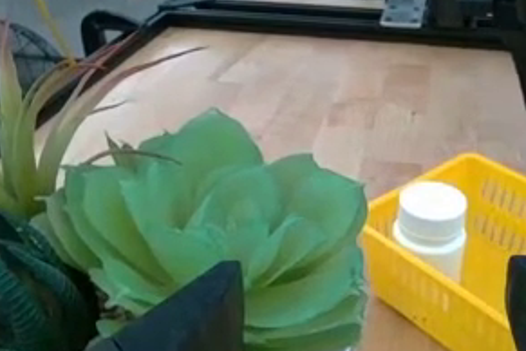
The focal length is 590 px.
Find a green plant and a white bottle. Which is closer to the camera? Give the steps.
Green plant: pixel (150, 219), depth ~ 16.2 cm
White bottle: pixel (431, 203), depth ~ 31.1 cm
Depths: 16.2 < 31.1
Closer to the camera: green plant
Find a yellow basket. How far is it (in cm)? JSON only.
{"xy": [523, 219], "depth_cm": 36.8}
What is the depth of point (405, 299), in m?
0.332
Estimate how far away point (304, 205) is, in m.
0.184
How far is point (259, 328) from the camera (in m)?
0.147
